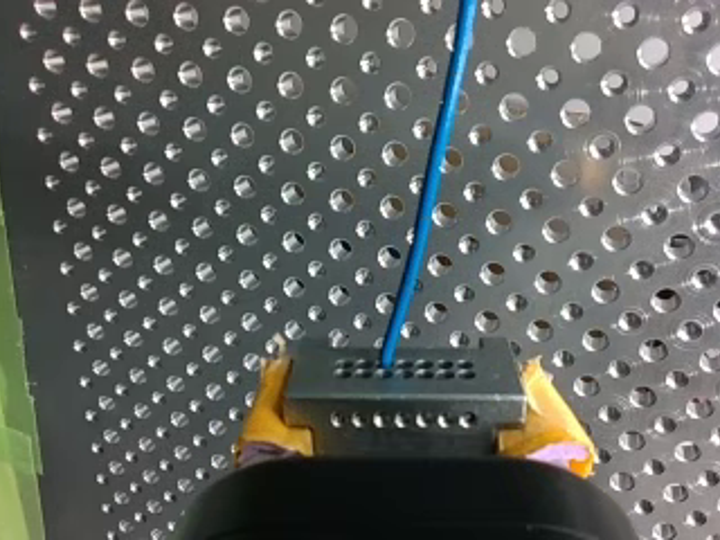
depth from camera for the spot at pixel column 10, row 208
Estimated at 311 mm.
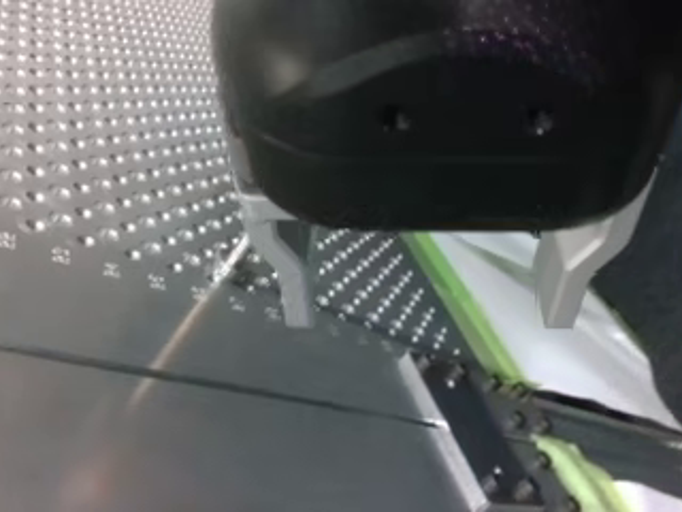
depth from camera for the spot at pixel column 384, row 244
Estimated at 494 mm.
